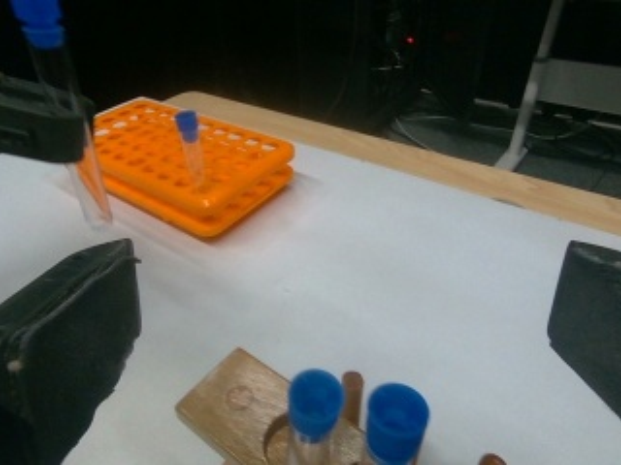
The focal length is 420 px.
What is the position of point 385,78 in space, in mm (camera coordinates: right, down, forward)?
(323, -672, 1837)

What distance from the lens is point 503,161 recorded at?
1626 millimetres

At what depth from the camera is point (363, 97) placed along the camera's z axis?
1.68 metres

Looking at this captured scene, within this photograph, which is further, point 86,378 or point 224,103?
point 224,103

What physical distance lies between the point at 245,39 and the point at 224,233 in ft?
4.93

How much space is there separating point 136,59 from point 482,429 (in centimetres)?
144.1

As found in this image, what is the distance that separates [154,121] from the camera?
465mm

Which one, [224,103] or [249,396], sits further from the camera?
[224,103]

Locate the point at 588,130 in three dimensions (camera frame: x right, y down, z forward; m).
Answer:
(1.204, -0.442, 1.844)

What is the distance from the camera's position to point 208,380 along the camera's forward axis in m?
0.17

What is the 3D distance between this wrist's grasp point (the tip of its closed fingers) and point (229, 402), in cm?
8.2

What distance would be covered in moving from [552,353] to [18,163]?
575 millimetres

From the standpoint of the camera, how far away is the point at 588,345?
7.8cm

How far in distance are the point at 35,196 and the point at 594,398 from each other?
1.668ft

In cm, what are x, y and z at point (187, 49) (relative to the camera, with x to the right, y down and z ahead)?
(-45.1, -67.1, 152.2)

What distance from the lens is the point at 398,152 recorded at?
1.730 ft

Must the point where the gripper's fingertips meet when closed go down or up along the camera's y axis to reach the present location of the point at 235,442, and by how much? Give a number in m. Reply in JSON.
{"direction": "down", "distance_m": 0.067}

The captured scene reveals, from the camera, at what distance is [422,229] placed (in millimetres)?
372

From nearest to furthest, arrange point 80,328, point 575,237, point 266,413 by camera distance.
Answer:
1. point 80,328
2. point 266,413
3. point 575,237

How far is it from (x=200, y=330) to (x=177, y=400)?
0.171 ft

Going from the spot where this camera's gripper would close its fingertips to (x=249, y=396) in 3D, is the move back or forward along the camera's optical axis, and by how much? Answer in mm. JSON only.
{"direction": "forward", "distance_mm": 47}

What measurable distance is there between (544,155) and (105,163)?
1.76m

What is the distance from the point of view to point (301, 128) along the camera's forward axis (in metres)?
0.58

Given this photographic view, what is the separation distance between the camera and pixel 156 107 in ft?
1.62

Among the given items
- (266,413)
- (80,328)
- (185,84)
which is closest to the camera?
(80,328)

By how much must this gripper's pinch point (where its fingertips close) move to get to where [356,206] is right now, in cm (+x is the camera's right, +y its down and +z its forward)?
(3.7, -3.1, 29.1)

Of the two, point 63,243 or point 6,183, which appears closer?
point 63,243
